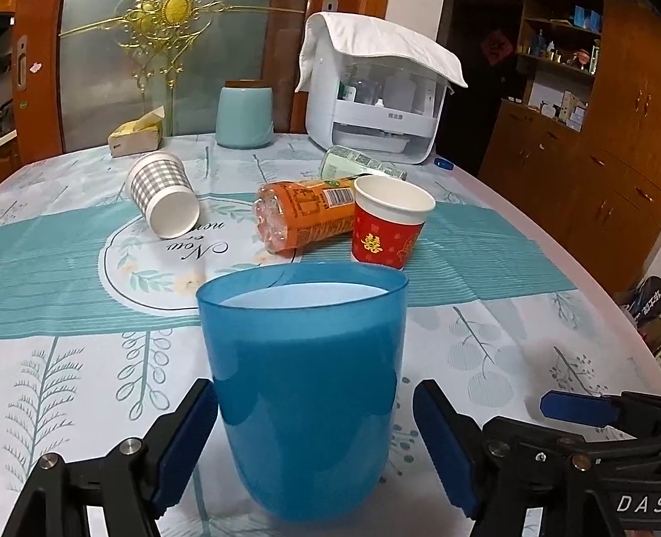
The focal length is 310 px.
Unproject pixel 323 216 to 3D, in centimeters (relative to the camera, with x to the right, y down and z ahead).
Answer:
(-0.6, -4.5, 27.0)

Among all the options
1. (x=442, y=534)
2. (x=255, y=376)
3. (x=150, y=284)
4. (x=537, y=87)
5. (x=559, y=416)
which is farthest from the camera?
(x=537, y=87)

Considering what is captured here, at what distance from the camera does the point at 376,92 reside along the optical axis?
0.53m

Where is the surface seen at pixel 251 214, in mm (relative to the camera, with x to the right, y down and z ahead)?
(-87, -61, 336)

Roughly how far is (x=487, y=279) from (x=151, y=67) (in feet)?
2.57

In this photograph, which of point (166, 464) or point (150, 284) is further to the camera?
point (150, 284)

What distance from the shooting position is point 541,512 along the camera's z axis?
0.382 feet

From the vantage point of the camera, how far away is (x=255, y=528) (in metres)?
0.10

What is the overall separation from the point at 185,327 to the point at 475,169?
95.26 inches

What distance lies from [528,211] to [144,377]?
82.83 inches

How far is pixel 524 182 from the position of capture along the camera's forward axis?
5.548ft

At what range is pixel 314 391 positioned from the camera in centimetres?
8.3

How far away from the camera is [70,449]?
0.10 m

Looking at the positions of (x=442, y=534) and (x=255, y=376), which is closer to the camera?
(x=255, y=376)

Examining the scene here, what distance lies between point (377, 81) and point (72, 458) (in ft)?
2.17

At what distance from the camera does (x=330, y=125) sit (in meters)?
0.53

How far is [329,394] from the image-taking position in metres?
0.08
